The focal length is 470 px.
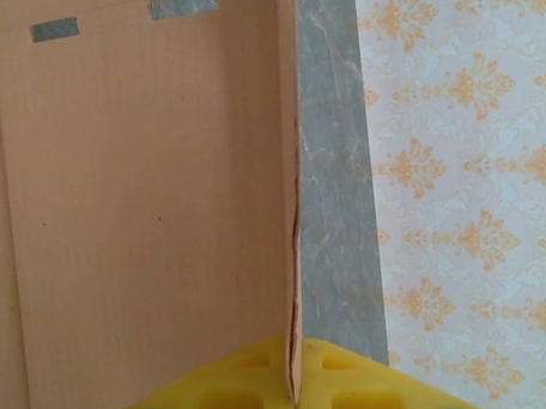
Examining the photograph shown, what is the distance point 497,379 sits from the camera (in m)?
0.464

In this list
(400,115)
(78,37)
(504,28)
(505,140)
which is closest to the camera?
(78,37)

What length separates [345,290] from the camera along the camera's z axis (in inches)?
15.63

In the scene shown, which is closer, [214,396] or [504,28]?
[214,396]

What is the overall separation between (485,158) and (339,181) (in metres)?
0.144

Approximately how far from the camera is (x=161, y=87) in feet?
0.489

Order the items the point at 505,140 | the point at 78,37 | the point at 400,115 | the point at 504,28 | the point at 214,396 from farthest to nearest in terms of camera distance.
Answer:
the point at 400,115 > the point at 505,140 > the point at 504,28 > the point at 78,37 > the point at 214,396

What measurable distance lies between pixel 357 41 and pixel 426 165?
0.135 m

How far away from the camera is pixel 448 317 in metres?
0.473

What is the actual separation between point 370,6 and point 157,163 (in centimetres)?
34.8

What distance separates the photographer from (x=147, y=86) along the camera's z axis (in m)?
0.150

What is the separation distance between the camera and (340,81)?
0.384 meters

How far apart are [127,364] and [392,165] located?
1.158ft

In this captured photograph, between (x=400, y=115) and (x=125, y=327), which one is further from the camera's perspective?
(x=400, y=115)

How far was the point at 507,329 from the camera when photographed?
1.465 ft

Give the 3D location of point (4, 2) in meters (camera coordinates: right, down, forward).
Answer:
(-0.082, -0.061, 0.144)

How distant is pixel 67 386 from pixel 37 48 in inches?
4.45

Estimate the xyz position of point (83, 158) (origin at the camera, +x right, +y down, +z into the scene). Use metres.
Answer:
(-0.063, -0.015, 0.158)

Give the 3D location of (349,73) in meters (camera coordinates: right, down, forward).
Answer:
(0.066, -0.113, 0.398)

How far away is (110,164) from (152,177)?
1.5 cm

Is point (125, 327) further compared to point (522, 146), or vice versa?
point (522, 146)

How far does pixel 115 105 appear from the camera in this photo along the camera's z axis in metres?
0.154

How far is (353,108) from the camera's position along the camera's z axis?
0.408 m
